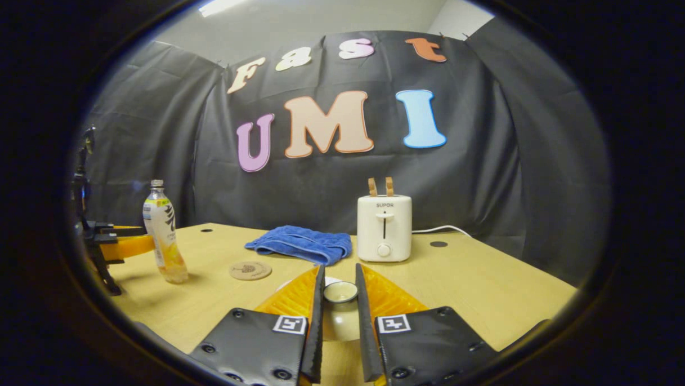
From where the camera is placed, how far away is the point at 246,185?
87.7cm

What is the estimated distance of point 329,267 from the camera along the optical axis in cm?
38.6

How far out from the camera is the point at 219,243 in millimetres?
489

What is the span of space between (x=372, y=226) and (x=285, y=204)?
540mm

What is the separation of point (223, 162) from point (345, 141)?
725 mm

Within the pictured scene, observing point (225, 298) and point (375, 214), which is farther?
point (375, 214)

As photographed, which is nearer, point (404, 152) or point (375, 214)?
point (375, 214)

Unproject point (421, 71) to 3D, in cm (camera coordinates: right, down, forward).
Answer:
(38.6, -67.1, 62.0)

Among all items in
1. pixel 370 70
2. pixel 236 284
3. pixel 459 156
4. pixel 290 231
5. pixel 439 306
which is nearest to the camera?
pixel 439 306

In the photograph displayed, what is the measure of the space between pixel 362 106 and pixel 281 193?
1.923 ft

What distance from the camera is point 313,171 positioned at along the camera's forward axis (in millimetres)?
773

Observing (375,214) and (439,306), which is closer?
(439,306)

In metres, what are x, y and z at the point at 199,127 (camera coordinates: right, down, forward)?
(-0.906, -0.476, 0.798)

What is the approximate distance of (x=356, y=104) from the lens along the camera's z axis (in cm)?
69.8

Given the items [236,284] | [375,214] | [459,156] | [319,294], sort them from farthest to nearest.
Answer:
1. [459,156]
2. [375,214]
3. [236,284]
4. [319,294]

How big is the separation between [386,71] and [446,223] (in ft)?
2.719

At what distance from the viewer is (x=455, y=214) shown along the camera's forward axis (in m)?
0.612

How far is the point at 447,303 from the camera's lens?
197 millimetres

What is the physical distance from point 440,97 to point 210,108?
135.3cm

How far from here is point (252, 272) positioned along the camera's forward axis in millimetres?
320

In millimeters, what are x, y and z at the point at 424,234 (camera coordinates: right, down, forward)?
(325, 188, 644)

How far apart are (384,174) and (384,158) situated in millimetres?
76

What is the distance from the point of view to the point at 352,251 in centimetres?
50.0
